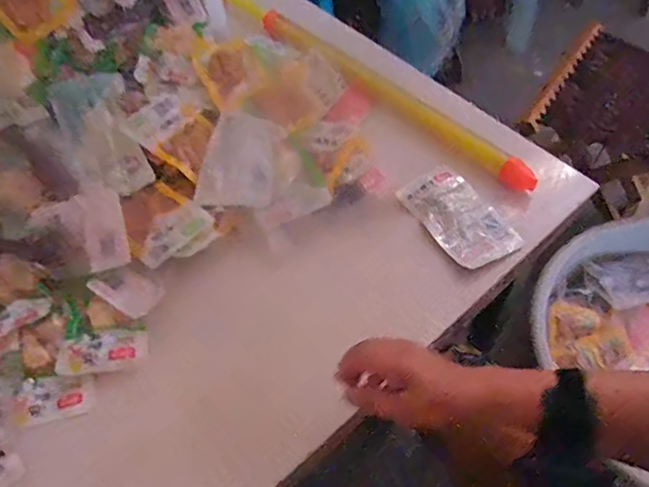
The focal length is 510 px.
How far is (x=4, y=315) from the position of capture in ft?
1.751

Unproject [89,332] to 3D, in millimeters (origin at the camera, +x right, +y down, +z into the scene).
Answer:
(-218, 88, 511)

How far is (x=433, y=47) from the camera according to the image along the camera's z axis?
1307 millimetres

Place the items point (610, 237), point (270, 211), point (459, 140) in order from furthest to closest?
point (610, 237)
point (459, 140)
point (270, 211)

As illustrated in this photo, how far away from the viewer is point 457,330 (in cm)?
49.8

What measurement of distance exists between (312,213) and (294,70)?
0.749ft

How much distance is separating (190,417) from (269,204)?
234mm

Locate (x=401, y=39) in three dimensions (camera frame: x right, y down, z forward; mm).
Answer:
(200, -502, 1334)

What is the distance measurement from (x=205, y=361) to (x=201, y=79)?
37.1cm

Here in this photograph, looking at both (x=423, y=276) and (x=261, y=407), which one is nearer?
(x=261, y=407)

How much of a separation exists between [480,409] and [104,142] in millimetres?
506

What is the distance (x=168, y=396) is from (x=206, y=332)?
0.066m

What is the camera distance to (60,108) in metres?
0.661

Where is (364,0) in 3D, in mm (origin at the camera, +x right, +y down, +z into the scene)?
(106, -577, 1310)

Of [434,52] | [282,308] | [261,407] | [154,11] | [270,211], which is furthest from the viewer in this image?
[434,52]

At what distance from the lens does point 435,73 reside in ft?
4.404

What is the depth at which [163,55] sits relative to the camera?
706 mm

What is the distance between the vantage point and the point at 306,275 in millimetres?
537

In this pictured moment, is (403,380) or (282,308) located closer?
(403,380)

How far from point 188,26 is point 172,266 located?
0.372 meters

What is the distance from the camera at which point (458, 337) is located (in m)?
0.495

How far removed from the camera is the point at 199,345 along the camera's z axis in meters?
0.493
